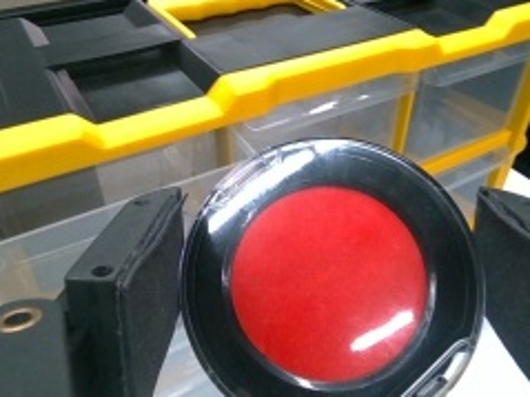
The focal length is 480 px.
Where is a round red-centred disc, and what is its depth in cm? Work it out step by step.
Pixel: (331, 289)
Endpoints: (231, 283), (426, 283)
Apparent span = 426 - 231 = 195 px
Real span ≈ 3.4 cm
Distance = focal length · real span / apparent span = 480 · 3.4 / 195 = 8.4 cm
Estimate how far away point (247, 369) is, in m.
0.078
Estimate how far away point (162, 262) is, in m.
0.084
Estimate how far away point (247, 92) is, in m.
0.218
